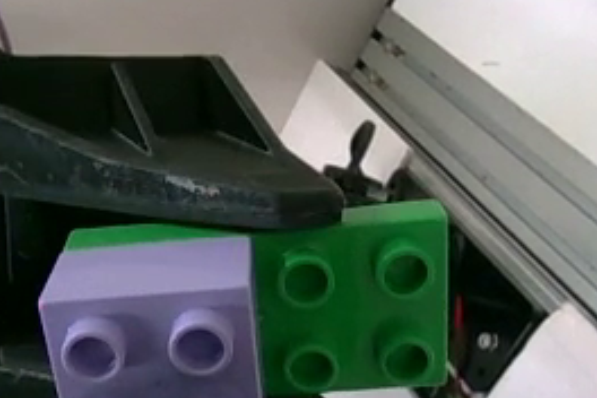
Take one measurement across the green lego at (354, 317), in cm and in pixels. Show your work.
Physical size ≈ 2.9 cm
Edges: (347, 211), (360, 387)
Size in the image = √((360 − 347)² + (387 − 211)²) = 176 px
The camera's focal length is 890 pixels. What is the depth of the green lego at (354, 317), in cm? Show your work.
Distance = focal length × physical size / size in the image = 890 × 2.9 / 176 = 14.7 cm
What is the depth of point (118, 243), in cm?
14.8
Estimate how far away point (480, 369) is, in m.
0.57
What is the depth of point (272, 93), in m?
0.84
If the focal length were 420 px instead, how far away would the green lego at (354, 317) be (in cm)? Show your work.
Distance = focal length × physical size / size in the image = 420 × 2.9 / 176 = 6.9 cm
